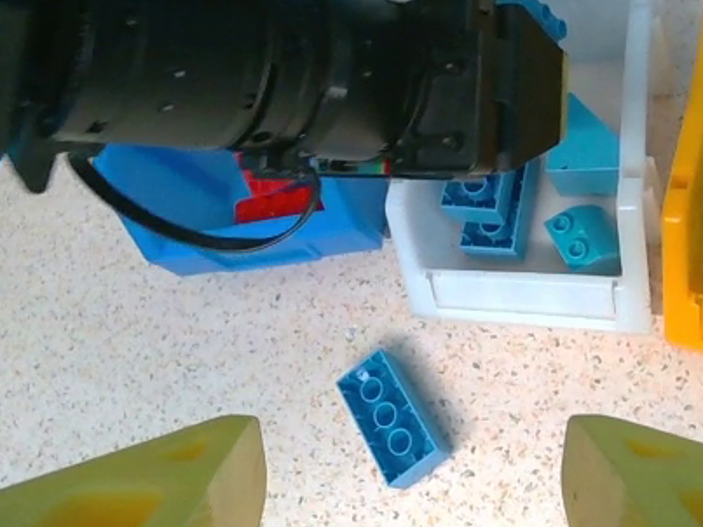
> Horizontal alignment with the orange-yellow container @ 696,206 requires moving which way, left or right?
Looks like right.
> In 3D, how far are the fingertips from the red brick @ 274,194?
The fingertips are 36.5cm from the red brick @ 274,194.
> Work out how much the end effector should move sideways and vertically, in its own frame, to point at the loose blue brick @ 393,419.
The sideways and vertical offset from the gripper's axis to the loose blue brick @ 393,419 is 0.7cm to the left and 19.0cm down.
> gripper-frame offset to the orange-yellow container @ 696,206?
The TCP reaches the orange-yellow container @ 696,206 after a tool-frame translation of 11.9cm to the right, 5.6cm down and 18.3cm forward.
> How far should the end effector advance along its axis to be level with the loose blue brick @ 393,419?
Around 20.0cm to go.
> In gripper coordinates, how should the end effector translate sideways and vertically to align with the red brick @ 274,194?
To line the gripper up with the red brick @ 274,194 in its own frame, it should move 8.6cm to the left and 12.5cm down.
